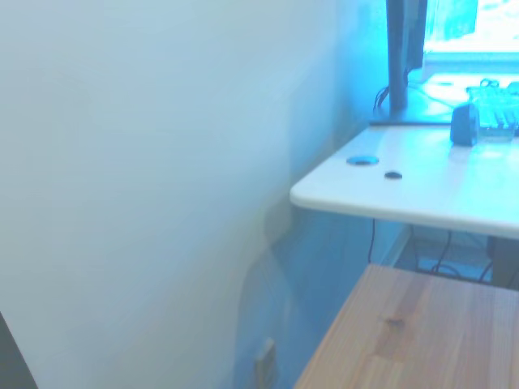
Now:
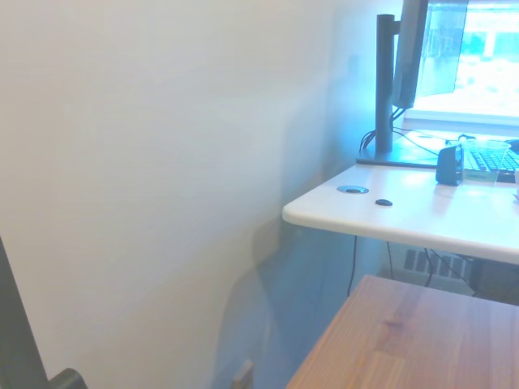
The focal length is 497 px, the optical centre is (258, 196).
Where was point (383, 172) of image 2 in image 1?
[396, 134]
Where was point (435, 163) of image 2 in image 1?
[449, 120]
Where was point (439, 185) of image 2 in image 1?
[453, 146]
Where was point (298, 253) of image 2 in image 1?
[314, 224]
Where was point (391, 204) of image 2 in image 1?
[400, 176]
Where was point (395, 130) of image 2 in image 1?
[409, 85]
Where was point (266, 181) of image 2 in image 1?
[273, 160]
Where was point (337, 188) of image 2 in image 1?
[347, 160]
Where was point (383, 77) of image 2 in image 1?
[393, 32]
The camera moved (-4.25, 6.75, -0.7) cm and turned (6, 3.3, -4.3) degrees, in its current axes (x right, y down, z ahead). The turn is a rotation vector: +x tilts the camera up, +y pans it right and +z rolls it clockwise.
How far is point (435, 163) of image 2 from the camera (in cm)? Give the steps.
Match in image 1: (449, 120)
Lens distortion: small
With the camera's turn undone = (449, 120) rotated by (-6, -3.3, 4.3) degrees = (418, 187)
Shift in y = 187 - 163 = 24 px
Pixels from centre = 187 - 196 = -9 px
Depth = (focal length × move down - pixels from centre × move ahead) / shift = (497 × 6.75 - (-9) × (-0.7)) / 24 = (3354.75 - 6.3) / 24 = 3348.45 / 24 = 139.5 cm
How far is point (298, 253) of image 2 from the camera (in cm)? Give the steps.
Match in image 1: (314, 224)
Lens distortion: small
With the camera's turn undone = (314, 224) rotated by (-6, -3.3, 4.3) degrees = (281, 280)
Shift in y = 280 - 253 = 27 px
Pixels from centre = 280 - 196 = 84 px
Depth = (focal length × move down - pixels from centre × move ahead) / shift = (497 × 6.75 - 84 × (-0.7)) / 27 = (3354.75 - (-58.8)) / 27 = 3413.55 / 27 = 126.4 cm
